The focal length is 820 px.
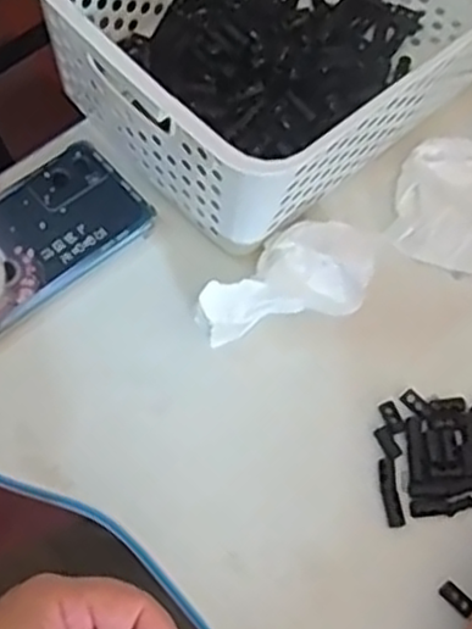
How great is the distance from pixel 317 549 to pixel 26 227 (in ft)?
0.817

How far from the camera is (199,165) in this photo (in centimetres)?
43.8

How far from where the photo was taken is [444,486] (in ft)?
1.477

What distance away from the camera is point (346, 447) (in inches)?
17.94

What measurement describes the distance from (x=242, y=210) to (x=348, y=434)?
0.136m

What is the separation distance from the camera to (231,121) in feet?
1.724

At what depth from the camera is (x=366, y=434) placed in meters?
0.460

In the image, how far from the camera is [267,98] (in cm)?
53.1

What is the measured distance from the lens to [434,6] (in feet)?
2.027

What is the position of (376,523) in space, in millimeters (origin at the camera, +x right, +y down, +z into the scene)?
(74, 112, 443)

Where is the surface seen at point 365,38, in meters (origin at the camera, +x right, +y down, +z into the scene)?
(0.088, -0.191, 0.591)

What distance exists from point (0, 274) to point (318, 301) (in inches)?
7.25

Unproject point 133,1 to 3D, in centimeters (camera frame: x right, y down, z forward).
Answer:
(-6.9, -20.7, 55.0)

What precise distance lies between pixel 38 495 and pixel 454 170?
331 mm

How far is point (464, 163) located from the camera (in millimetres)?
551

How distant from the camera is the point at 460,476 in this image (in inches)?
17.94
